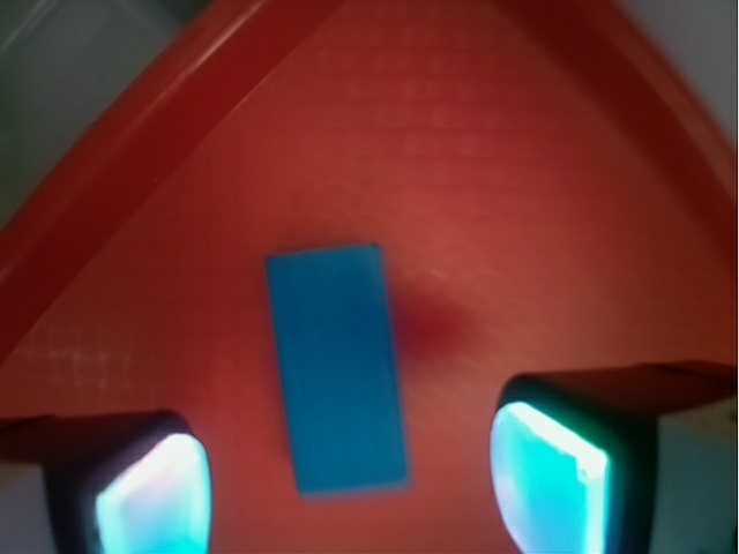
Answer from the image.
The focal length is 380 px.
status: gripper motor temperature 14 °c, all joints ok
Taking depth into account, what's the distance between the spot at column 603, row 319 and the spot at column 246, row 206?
5.3 in

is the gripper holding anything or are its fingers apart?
the fingers are apart and not holding anything.

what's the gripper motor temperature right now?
14 °c

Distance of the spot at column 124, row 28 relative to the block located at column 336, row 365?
6.3 in

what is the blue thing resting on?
it's resting on the textured floor of a red tray.

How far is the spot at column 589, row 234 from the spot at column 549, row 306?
1.2 in

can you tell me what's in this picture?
a plain blue rectangular block sits in a red tray, with the gripper's two glowing fingertips at the bottom of the view.

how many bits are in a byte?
eight bits

